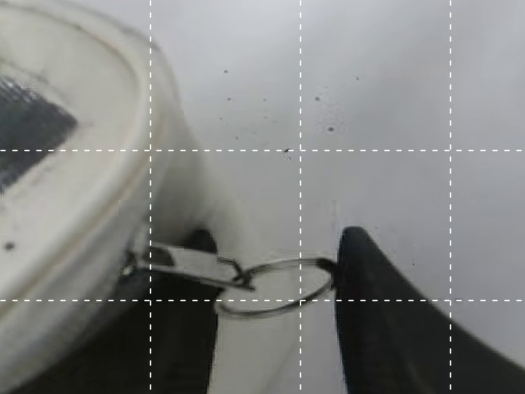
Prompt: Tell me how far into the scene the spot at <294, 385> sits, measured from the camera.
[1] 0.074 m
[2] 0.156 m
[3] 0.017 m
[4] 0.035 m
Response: [2] 0.156 m

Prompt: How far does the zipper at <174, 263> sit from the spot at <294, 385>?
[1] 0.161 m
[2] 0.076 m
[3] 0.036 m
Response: [2] 0.076 m

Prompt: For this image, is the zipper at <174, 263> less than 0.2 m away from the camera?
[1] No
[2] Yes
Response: [2] Yes

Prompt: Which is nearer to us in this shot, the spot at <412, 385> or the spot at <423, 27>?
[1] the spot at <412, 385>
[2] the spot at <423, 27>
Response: [1] the spot at <412, 385>

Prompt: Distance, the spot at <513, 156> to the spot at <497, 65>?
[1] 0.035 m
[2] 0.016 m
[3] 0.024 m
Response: [1] 0.035 m

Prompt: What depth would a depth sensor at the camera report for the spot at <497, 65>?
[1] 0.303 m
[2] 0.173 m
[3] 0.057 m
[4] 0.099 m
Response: [2] 0.173 m

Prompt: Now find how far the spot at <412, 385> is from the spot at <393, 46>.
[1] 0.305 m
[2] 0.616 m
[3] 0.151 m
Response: [3] 0.151 m

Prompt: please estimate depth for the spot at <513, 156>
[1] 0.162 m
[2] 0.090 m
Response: [1] 0.162 m

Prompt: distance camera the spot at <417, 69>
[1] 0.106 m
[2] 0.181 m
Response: [2] 0.181 m

